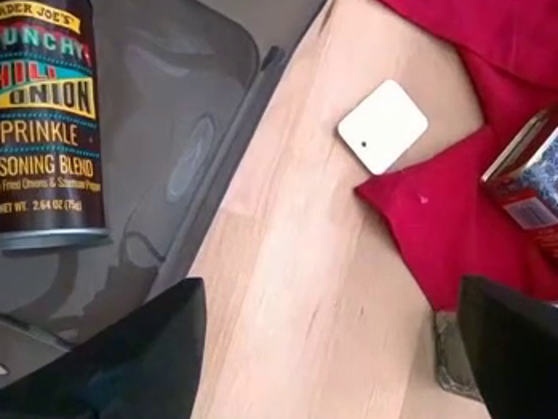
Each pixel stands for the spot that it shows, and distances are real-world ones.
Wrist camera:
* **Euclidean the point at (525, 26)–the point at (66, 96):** 26.0 centimetres
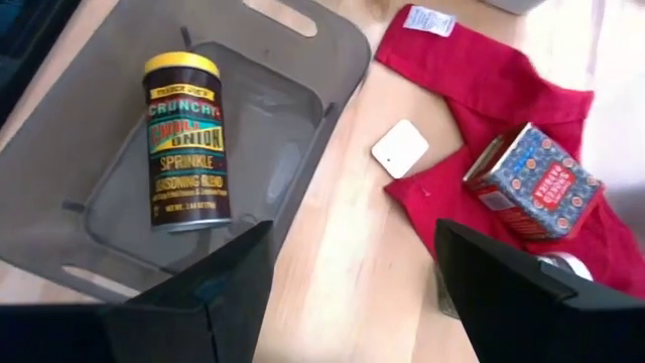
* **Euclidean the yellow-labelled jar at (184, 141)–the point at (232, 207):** 6.9 centimetres
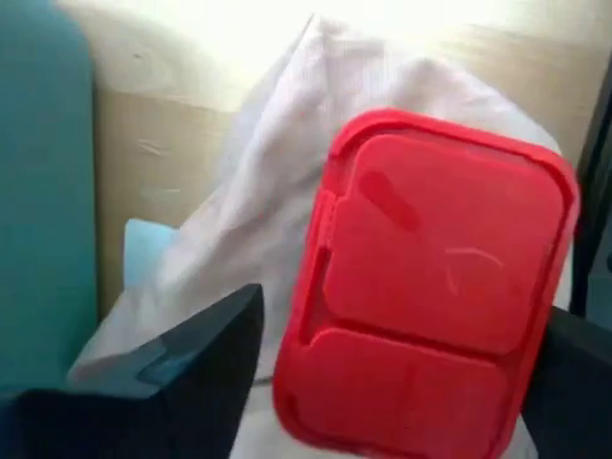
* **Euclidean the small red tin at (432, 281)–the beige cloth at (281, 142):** 9.2 centimetres
